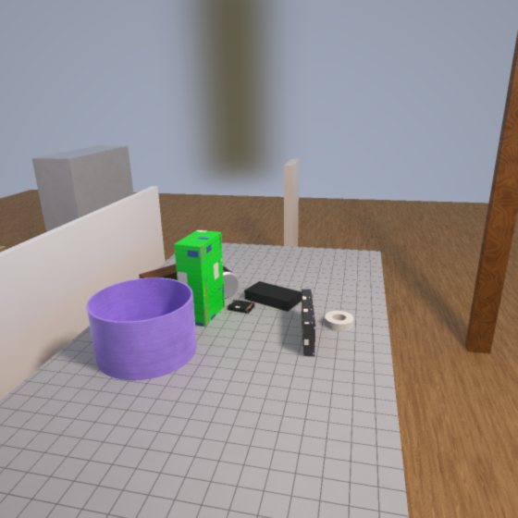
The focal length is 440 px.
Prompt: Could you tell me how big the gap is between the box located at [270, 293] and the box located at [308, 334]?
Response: roughly 4.3 centimeters

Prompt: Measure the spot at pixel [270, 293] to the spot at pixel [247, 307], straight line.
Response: roughly 7.5 centimeters

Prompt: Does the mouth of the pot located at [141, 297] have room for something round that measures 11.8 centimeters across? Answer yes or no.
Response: yes

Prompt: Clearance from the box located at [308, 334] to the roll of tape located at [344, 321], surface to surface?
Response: roughly 3.1 centimeters

